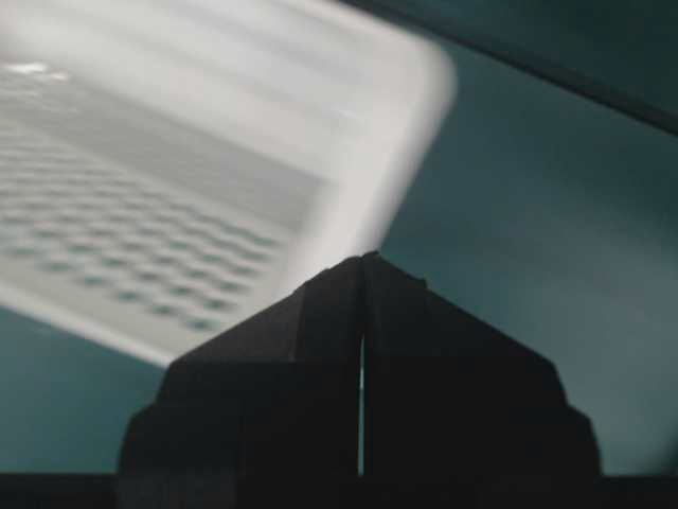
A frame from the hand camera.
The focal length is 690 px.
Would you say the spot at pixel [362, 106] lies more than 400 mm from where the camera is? Nope.
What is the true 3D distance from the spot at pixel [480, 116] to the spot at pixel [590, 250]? Straight line: 86 mm.
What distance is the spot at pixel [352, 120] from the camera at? The spot at pixel [352, 120] sits about 330 mm away.
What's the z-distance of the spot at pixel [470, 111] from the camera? I'd say 321 mm.
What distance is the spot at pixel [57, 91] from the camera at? Roughly 347 mm.
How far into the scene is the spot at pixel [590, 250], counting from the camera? I'd estimate 336 mm.
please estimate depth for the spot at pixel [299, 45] The camera is 321 mm from the spot at pixel [299, 45].
